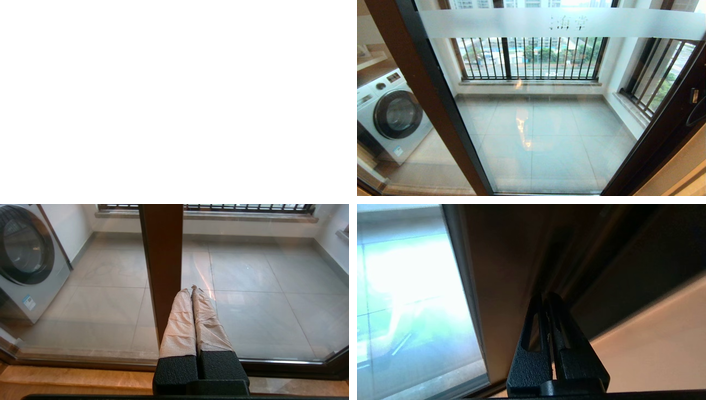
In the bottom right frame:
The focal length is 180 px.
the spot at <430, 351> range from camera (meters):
1.085
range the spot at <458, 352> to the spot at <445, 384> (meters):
0.197
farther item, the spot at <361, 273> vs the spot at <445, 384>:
spot at <361, 273>
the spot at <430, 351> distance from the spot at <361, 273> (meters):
0.748
